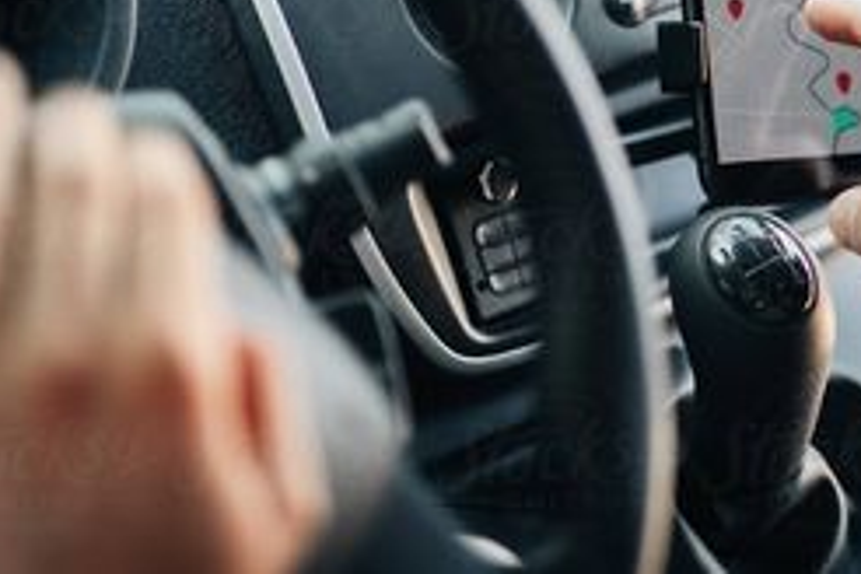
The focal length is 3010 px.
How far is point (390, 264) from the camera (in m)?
0.96
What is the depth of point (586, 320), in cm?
72.6
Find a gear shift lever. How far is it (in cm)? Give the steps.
Position in the image: (750, 365)
Edges: (750, 211), (750, 540)
Apparent size = 540 − 211 = 329 px
True size ≈ 9.8 cm
Depth = focal length × true size ÷ apparent size = 3010 × 9.8 ÷ 329 = 89.7 cm
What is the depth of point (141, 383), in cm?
66.4
